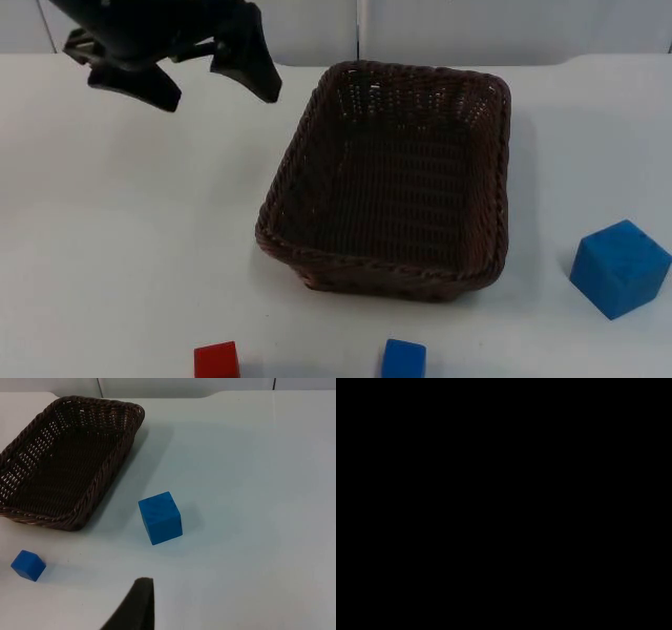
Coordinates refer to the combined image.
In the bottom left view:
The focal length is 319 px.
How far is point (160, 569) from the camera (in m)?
0.448
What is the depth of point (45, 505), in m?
0.532
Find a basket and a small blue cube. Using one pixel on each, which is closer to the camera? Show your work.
Basket: pixel (113, 464), depth ≈ 52.3 cm
Small blue cube: pixel (29, 565), depth ≈ 43.7 cm
Depths: 43.7 < 52.3
Closer to the camera: small blue cube
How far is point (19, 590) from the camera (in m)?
0.448
